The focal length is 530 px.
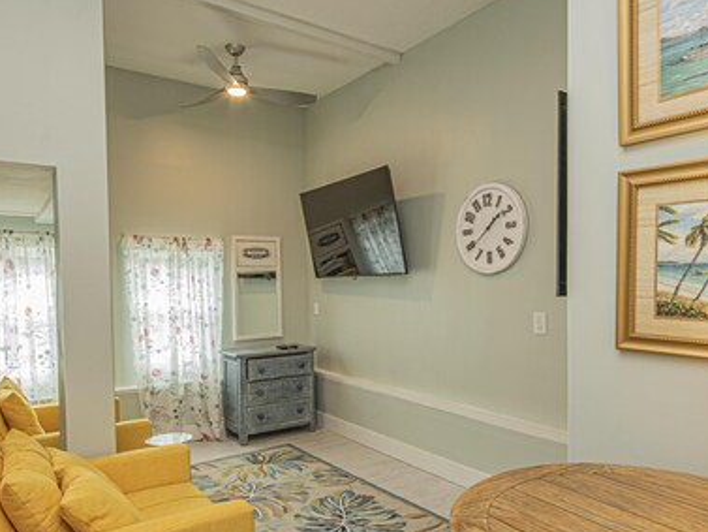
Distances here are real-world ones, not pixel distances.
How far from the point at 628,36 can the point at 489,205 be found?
2005mm

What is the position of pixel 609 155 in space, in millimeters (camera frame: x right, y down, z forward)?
(796, -340, 1642)

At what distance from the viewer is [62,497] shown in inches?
69.8

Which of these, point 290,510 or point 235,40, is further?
point 235,40

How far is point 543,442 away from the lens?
10.2 ft

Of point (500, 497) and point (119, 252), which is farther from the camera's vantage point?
point (119, 252)

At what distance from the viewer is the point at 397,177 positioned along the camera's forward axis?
436 cm

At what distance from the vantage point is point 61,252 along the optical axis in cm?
255

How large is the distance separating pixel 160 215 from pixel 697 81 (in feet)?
13.9

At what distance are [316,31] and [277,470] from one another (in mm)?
3261

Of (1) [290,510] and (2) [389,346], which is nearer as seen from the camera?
(1) [290,510]

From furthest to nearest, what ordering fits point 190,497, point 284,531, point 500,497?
point 284,531, point 190,497, point 500,497

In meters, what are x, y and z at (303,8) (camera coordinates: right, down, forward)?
(-0.33, -1.72, 3.72)

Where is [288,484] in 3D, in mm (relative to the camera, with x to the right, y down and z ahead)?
(-462, 1554, 3675)

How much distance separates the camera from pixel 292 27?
390 cm

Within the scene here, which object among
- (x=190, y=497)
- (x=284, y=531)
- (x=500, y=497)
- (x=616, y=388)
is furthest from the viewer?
(x=284, y=531)

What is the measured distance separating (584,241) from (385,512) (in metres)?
2.25

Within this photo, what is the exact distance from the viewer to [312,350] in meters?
5.00

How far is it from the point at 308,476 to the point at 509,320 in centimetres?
184

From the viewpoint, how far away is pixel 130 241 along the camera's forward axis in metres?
4.58

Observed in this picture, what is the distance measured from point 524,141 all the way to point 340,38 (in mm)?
1653

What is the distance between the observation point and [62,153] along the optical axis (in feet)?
8.50

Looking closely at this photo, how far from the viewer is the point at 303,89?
514 centimetres
